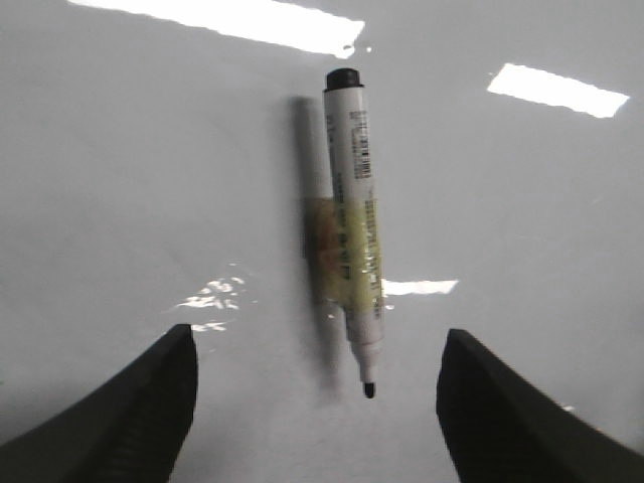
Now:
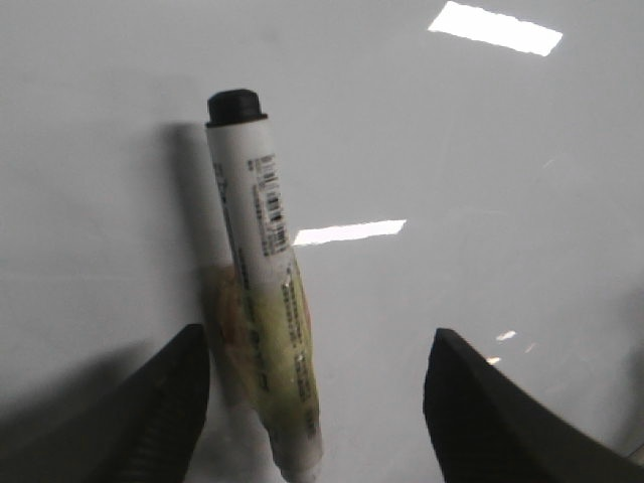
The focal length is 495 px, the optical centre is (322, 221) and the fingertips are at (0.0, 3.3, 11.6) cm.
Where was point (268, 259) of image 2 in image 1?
[357, 181]
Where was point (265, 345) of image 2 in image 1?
[350, 244]
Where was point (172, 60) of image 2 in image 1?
[301, 55]
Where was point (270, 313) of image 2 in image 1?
[356, 220]
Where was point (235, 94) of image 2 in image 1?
[345, 70]
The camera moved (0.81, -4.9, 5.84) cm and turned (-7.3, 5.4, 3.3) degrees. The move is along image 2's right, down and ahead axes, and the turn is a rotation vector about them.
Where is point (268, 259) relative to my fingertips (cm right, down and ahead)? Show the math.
Match in image 1: (357, 181)
Lens distortion: small
Corrected for the turn = (357, 181) rotated by (7.3, -5.4, -3.3) degrees = (306, 116)
Disparity in y = 116 - 259 = -143 px
Pixels from centre = 116 - 221 = -105 px
Depth = (focal length × move down - pixels from centre × move ahead) / disparity = (495 × (-4.9) - (-105) × 5.84) / (-143) = (-2425.5 - (-613.2)) / (-143) = -1812.3 / (-143) = 12.7 cm
Right of the camera = (x - centre x) × depth / focal length = (268 - 322) × 12.7 / 495 = -1.4 cm
Down from the camera = (y - centre y) × depth / focal length = (259 - 221) × 12.7 / 495 = 1.0 cm
From the fingertips = (right, down, depth) - fingertips = (-1.4, 1.0, 12.7) - (0.0, 3.3, 11.6) = (-1.4, -2.3, 1.1) cm
Would closing now pinch that exact spot? no
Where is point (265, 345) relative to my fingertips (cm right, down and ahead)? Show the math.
Match in image 1: (350, 244)
Lens distortion: small
Corrected for the turn = (350, 244) rotated by (7.3, -5.4, -3.3) degrees = (303, 181)
Disparity in y = 181 - 345 = -164 px
Pixels from centre = 181 - 221 = -40 px
Depth = (focal length × move down - pixels from centre × move ahead) / disparity = (495 × (-4.9) - (-40) × 5.84) / (-164) = (-2425.5 - (-233.6)) / (-164) = -2191.9 / (-164) = 13.4 cm
Right of the camera = (x - centre x) × depth / focal length = (265 - 322) × 13.4 / 495 = -1.5 cm
Down from the camera = (y - centre y) × depth / focal length = (345 - 221) × 13.4 / 495 = 3.4 cm
From the fingertips = (right, down, depth) - fingertips = (-1.5, 3.4, 13.4) - (0.0, 3.3, 11.6) = (-1.5, 0.1, 1.8) cm
Would closing now pinch that exact spot? no
